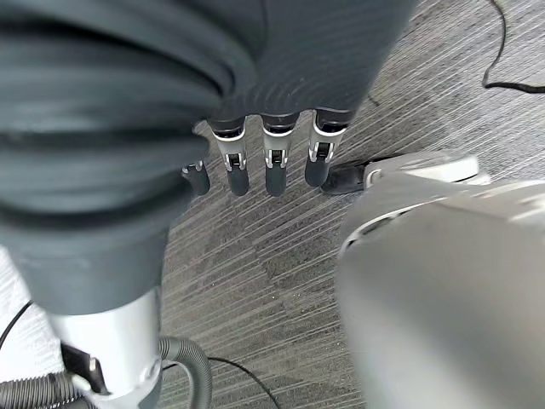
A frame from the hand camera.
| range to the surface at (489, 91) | 20.1 inches. |
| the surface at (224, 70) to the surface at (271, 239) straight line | 25.4 inches. |
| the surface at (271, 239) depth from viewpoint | 27.8 inches. |
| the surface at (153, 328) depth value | 3.1 inches. |
